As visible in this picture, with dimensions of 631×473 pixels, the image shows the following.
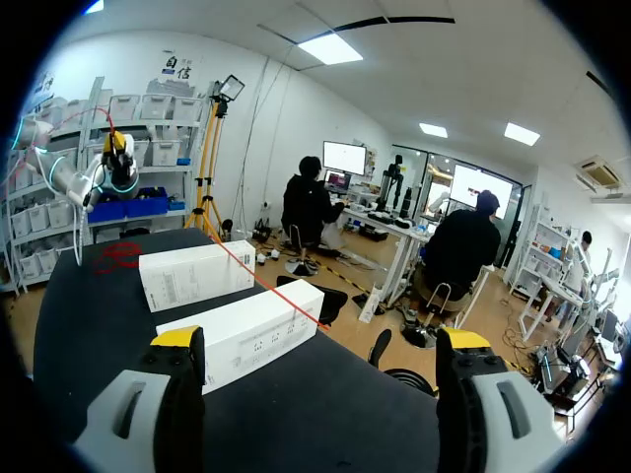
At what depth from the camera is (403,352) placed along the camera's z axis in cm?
132.8

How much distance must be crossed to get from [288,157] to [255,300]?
306.7cm

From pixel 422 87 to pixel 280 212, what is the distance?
295.0cm

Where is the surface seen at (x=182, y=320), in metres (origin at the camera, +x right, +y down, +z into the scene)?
(-0.187, 0.108, 0.221)

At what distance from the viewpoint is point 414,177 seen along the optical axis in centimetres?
530.1

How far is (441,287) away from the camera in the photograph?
1195mm

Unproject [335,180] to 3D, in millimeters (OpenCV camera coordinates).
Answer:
(189, -772, 2577)

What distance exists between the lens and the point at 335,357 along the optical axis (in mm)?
353

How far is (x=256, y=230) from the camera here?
298.3cm

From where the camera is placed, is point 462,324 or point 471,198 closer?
point 471,198

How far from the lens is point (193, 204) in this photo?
1.809 m

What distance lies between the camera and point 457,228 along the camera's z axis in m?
1.155

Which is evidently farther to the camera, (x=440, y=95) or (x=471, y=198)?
(x=440, y=95)

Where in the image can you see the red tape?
(257,275)

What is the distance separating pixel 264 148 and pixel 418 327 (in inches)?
111.27

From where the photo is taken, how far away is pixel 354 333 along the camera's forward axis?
1482 mm

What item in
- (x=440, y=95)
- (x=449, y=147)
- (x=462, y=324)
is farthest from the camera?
(x=449, y=147)

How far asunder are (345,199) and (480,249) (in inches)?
59.31
